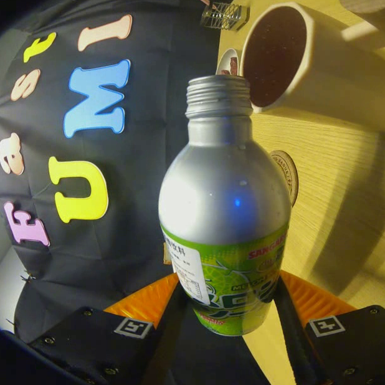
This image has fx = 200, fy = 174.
As the crow flies, the spot at (336, 142) to the bottle @ (226, 209) is 16.2 centimeters.
From where the picture was taken, the cup @ (325, 66) is about 5.6 centimeters away.
Measured from the camera, the bottle @ (226, 209) is 7.5 centimeters away.
Measured in 3D, the distance from the cup @ (325, 66) to the spot at (241, 167) is 6.5 centimeters.
The vector from the spot at (308, 164) to the spot at (220, 53) has a length of 61.0 centimeters.
Of the spot at (308, 164) and the spot at (241, 228), the camera is closer to the spot at (241, 228).
Between the spot at (336, 142) and the spot at (241, 167), the more distant from the lens is the spot at (336, 142).
